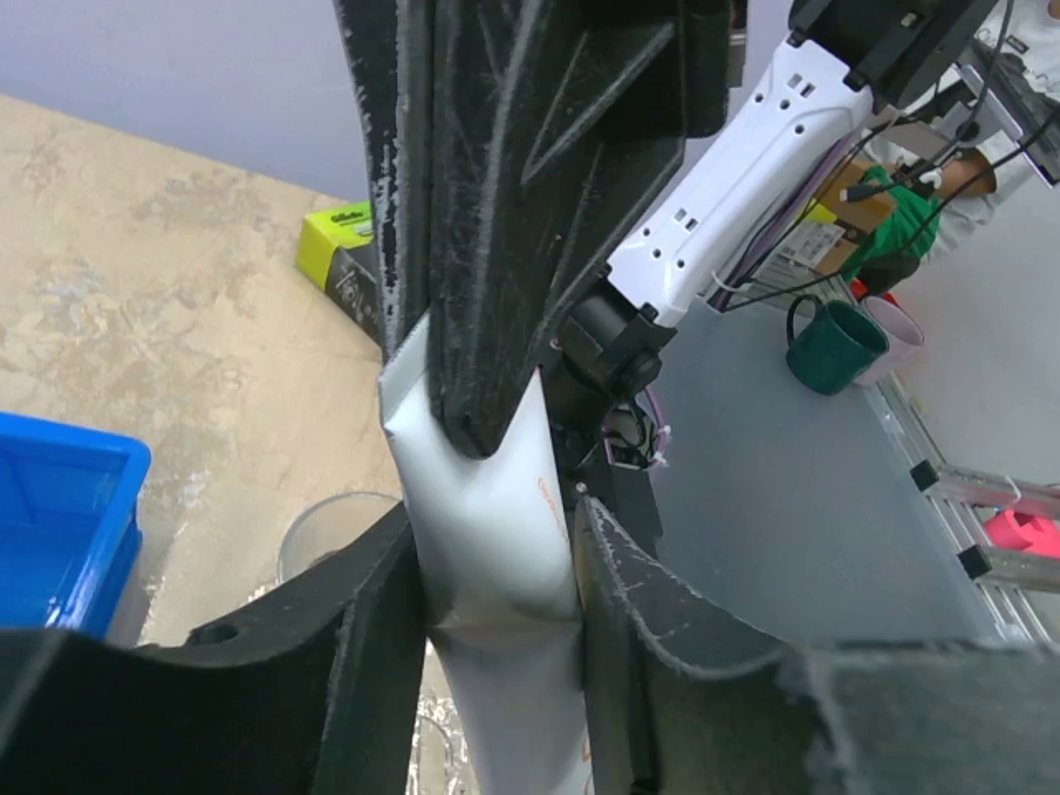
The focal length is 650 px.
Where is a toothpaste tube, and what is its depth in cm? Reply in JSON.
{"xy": [497, 481], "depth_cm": 9.7}
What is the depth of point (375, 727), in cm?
8.7
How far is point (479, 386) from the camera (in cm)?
8.5
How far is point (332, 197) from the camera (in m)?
0.664
